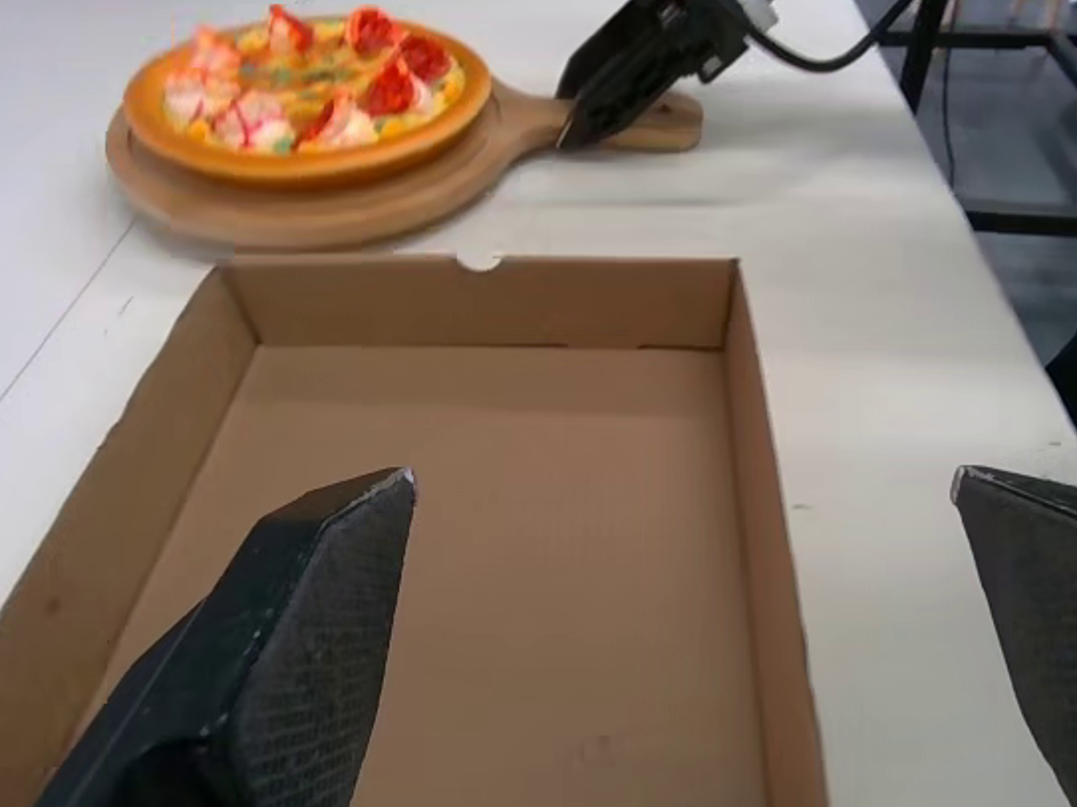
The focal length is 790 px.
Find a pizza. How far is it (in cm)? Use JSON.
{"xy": [283, 88], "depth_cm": 36.3}
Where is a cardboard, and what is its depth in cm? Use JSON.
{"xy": [597, 716], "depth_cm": 20.8}
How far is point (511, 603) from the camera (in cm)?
23.0
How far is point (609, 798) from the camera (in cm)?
19.5
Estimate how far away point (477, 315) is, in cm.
29.2
